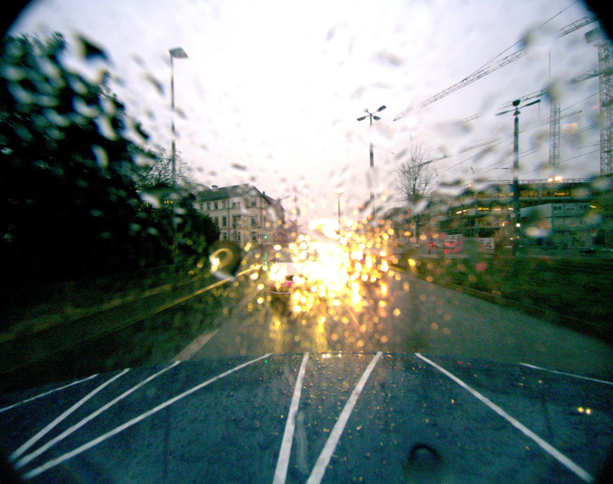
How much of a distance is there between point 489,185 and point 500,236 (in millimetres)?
25727

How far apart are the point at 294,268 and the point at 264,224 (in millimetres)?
44250

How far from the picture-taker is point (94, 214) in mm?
6271

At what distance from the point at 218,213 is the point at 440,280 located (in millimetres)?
50725

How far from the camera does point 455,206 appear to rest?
66.3 meters

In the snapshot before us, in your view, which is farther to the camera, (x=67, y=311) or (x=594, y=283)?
(x=594, y=283)

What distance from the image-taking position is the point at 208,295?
7.47 m

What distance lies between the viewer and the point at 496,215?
58028 mm

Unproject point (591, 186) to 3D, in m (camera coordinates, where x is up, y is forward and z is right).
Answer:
(15.30, 57.06, 75.19)

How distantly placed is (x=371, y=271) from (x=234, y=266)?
7.96 m

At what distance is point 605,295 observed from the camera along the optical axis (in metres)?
5.79

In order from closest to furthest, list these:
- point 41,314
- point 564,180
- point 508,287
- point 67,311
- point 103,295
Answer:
point 41,314 → point 67,311 → point 103,295 → point 508,287 → point 564,180

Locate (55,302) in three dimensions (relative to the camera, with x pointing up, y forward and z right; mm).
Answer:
(-1053, 3917, -4587)

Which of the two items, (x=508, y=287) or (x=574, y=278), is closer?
(x=508, y=287)

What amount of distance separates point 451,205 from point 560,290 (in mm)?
73915

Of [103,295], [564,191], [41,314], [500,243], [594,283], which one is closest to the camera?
[41,314]

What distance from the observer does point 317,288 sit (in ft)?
20.0

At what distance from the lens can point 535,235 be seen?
149ft

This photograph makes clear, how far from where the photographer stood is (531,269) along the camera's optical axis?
10.7 m

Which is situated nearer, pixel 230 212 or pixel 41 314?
pixel 41 314

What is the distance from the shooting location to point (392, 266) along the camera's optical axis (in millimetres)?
12391

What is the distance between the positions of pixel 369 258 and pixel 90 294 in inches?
410

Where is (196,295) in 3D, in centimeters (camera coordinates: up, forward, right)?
(-166, 698, -360)
